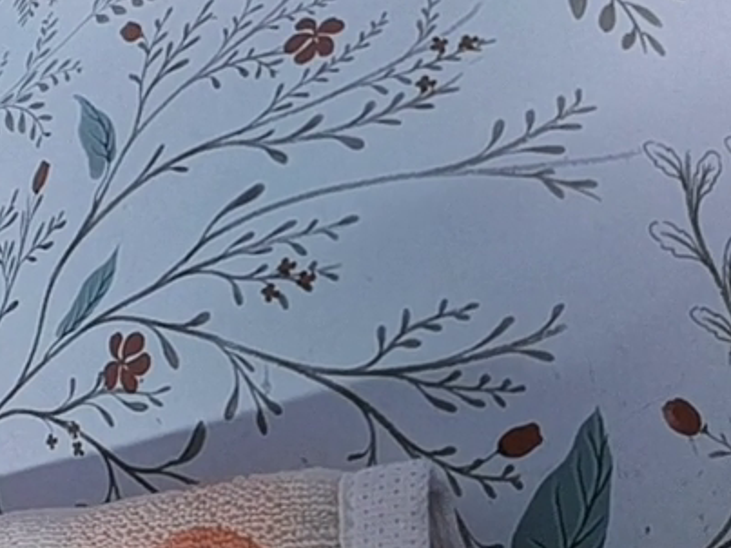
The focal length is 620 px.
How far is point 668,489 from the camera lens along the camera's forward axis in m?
0.098

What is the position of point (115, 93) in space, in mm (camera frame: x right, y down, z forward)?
(-72, -52, 163)

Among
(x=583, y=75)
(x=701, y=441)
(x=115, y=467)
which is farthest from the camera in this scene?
(x=115, y=467)

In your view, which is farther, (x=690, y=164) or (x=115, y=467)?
(x=115, y=467)

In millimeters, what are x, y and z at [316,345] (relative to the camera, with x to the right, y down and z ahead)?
(-10, 15, 127)

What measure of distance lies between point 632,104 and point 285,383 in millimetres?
92

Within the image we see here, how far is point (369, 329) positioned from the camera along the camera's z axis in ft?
0.404

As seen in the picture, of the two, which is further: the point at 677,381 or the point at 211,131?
the point at 211,131

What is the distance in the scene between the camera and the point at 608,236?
0.111 m

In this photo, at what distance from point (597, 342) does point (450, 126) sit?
2.10 inches

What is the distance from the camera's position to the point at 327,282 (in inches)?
5.05

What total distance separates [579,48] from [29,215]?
155 mm

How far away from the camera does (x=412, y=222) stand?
0.125 metres

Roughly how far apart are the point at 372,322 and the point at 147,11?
0.388 feet

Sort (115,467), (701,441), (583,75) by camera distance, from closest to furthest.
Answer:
(701,441)
(583,75)
(115,467)

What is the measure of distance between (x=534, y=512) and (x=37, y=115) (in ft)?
0.590

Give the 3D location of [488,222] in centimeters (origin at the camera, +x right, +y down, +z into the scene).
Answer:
(2.4, -1.0, 11.9)

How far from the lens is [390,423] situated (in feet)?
0.387

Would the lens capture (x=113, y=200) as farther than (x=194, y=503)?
Yes

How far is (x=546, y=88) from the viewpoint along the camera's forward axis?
0.121 metres

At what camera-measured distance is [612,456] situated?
0.103 meters

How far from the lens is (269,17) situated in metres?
0.149

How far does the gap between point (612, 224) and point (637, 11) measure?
0.049m
